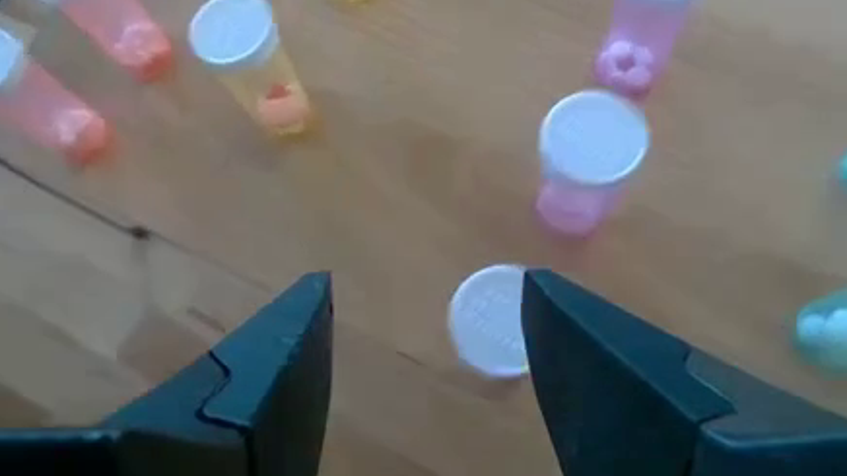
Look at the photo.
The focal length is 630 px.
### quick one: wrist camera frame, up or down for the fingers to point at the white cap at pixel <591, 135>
Go up.

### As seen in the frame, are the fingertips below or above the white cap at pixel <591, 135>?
The fingertips appear below the white cap at pixel <591, 135> in the frame.

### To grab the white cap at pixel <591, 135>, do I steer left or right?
That's right.

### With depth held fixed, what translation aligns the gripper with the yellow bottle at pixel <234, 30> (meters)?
Slide 0.056 meters to the left and 0.033 meters up.

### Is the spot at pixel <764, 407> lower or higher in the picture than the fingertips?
In the picture, the spot at pixel <764, 407> appears lower than the fingertips.

